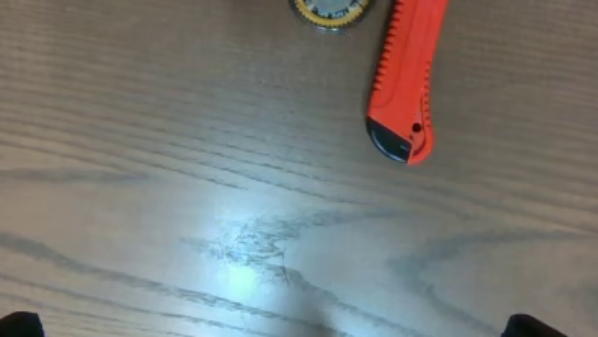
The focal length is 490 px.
### Let me know the depth of the spot at pixel (308,62). Give it in cm.
26.8cm

### If I'm looking through this camera, how far away is the spot at pixel (201,274), in cm?
29.4cm

### Estimate the camera's range to the spot at pixel (228,94). Give it in cm.
27.2cm

### what depth is the spot at pixel (76,50) at
Give it in cm.
26.6cm

### distance from camera to the spot at pixel (195,50), in cm?
26.6cm

